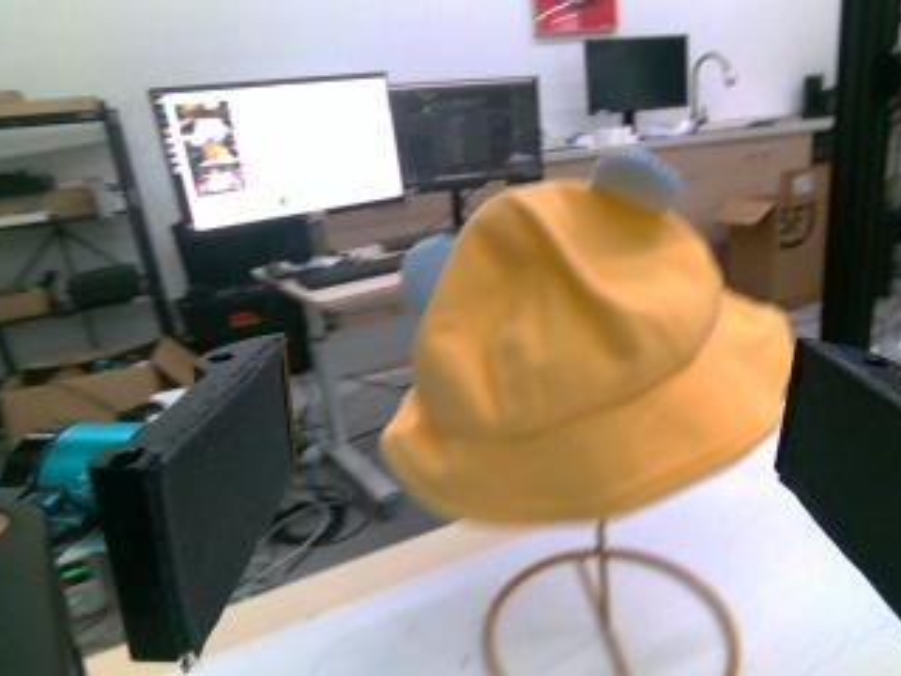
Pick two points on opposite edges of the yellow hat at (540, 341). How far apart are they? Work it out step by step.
Physical span ≈ 15.7 cm
Edges: (453, 246), (674, 487)
Span in the image = √((674 − 453)² + (487 − 246)²) = 327 px
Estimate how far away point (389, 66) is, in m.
2.887
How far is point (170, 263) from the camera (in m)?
2.799
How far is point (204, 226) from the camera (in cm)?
155.6
